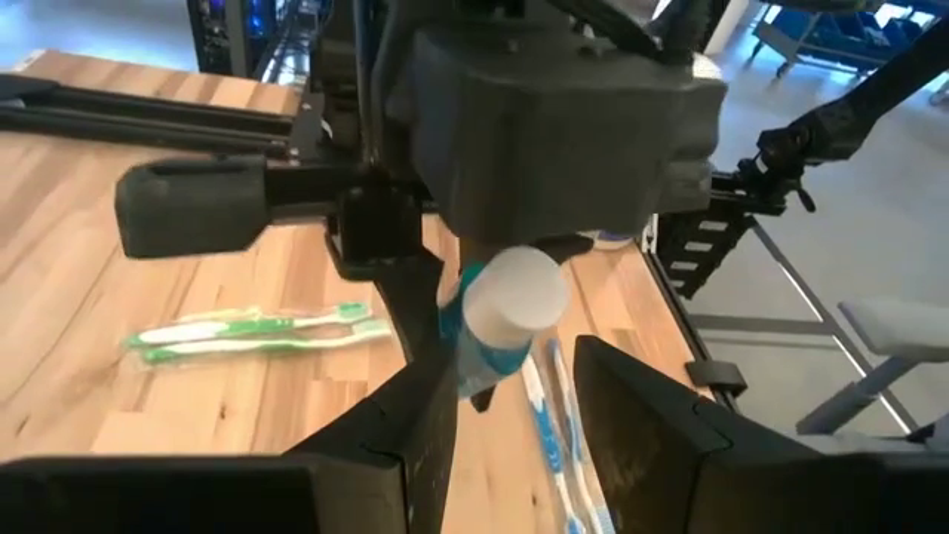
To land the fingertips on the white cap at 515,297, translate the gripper 0 centimetres left, 1 centimetre up and 1 centimetre forward.
